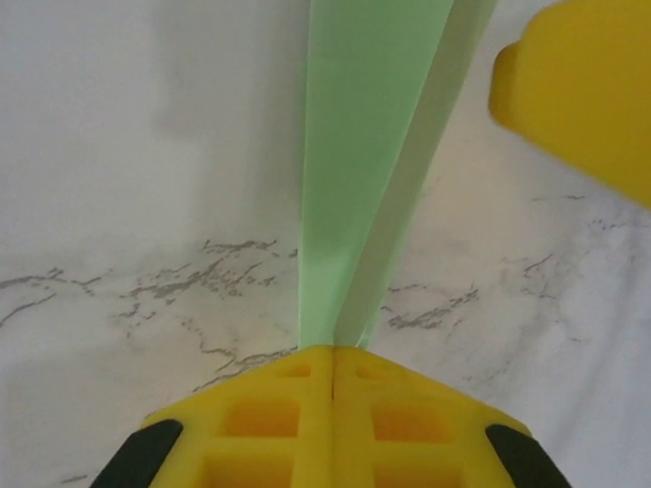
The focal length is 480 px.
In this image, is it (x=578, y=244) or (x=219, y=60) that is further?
(x=578, y=244)

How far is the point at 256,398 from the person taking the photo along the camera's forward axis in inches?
2.79

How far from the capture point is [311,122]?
102 millimetres

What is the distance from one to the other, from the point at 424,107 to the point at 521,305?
6.5 centimetres

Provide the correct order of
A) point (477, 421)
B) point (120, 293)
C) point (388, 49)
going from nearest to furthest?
point (477, 421), point (120, 293), point (388, 49)

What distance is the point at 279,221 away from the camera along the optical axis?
10.0 cm

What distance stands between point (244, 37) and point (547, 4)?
9.8 cm

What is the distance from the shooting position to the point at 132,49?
3.32 inches

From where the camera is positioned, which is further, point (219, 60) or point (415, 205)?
point (415, 205)

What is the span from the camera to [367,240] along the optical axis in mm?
111

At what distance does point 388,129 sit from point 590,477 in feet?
0.450

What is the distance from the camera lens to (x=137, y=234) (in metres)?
0.087

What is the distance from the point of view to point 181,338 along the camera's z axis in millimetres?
92

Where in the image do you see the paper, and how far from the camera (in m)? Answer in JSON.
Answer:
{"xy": [371, 119], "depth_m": 0.109}

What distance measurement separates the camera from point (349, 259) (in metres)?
0.108

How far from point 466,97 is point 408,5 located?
0.028 m

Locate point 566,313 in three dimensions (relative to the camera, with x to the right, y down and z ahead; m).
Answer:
(0.076, 0.022, 0.149)

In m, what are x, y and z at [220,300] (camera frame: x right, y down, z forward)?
(-0.021, 0.011, 0.095)
